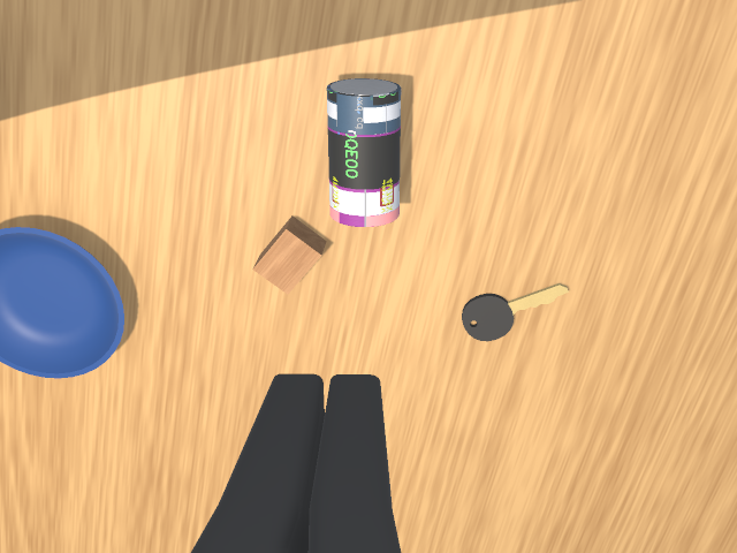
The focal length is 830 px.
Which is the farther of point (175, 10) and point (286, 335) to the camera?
point (286, 335)

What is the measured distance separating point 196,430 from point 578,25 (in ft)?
0.988

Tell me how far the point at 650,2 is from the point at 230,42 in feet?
0.617

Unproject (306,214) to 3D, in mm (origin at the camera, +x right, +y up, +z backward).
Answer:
(-31, 31, -415)

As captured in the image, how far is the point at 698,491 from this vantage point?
471 mm

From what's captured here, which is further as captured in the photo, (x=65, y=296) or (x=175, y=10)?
(x=65, y=296)

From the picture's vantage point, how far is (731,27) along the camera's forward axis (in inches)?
14.05

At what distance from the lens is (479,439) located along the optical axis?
0.467 m

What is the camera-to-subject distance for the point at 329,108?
1.196ft

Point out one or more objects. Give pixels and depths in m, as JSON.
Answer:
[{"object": "battery", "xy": [364, 151], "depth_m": 0.363}, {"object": "bowl", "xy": [38, 302], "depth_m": 0.446}, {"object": "key", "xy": [502, 311], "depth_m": 0.426}, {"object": "block", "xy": [290, 255], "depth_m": 0.406}]

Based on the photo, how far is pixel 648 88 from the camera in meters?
0.372

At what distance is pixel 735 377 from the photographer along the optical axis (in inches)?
17.13

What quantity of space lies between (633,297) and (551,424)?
0.089 meters

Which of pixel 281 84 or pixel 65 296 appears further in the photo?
pixel 65 296

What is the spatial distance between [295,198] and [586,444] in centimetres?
21.4

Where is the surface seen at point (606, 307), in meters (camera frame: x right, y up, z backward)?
(0.124, -0.016, -0.423)

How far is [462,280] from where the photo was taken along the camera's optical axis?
0.424 meters

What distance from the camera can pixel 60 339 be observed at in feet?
1.493
